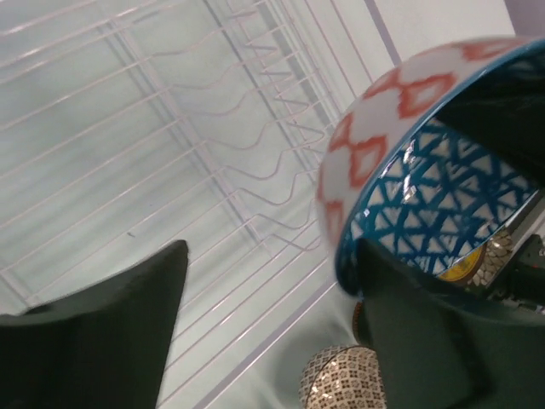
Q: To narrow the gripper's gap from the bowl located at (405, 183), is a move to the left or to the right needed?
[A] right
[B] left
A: A
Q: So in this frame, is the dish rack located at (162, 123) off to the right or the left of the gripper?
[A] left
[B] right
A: A
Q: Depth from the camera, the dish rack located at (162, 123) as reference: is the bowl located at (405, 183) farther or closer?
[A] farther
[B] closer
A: B
